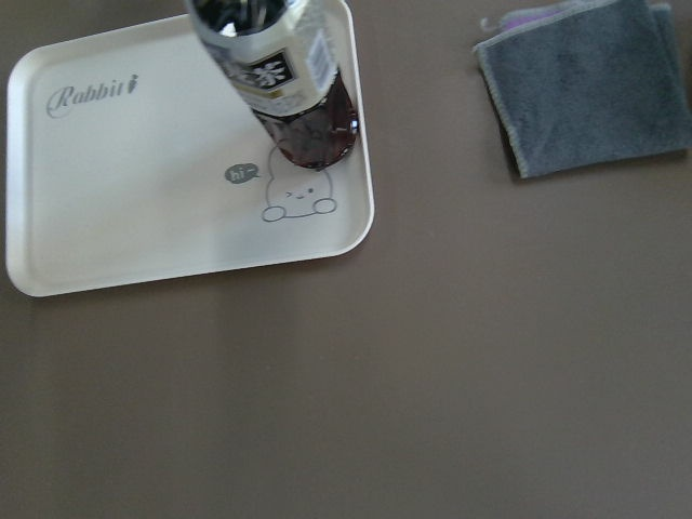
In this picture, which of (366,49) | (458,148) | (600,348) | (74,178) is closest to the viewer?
(600,348)

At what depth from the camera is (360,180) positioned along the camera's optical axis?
0.39 metres

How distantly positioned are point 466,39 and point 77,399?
425 mm

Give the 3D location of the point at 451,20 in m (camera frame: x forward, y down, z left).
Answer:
(0.397, -0.189, -0.083)

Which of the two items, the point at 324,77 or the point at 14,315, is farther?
the point at 14,315

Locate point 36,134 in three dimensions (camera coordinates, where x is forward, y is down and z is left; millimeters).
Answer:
(449, -111, 280)

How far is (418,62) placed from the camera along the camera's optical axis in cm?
39.7

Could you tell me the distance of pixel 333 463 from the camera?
1.192 feet

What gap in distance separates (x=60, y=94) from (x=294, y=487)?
395mm

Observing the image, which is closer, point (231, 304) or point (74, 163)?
point (231, 304)

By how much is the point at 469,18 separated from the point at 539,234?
0.590 feet

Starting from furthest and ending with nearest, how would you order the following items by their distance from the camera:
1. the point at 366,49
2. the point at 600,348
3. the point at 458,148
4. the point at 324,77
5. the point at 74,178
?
the point at 74,178 → the point at 366,49 → the point at 458,148 → the point at 600,348 → the point at 324,77

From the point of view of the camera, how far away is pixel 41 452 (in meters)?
0.40

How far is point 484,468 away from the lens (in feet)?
1.14

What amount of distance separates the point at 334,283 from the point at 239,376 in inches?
4.04

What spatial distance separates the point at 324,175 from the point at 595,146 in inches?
7.90

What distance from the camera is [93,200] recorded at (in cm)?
42.8

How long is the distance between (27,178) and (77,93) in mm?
88

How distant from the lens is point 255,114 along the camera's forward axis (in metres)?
0.33

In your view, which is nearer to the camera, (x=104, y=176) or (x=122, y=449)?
(x=122, y=449)

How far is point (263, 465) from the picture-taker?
372 mm

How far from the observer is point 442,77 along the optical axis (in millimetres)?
392

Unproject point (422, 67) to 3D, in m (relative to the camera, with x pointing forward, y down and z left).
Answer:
(0.396, -0.151, -0.059)
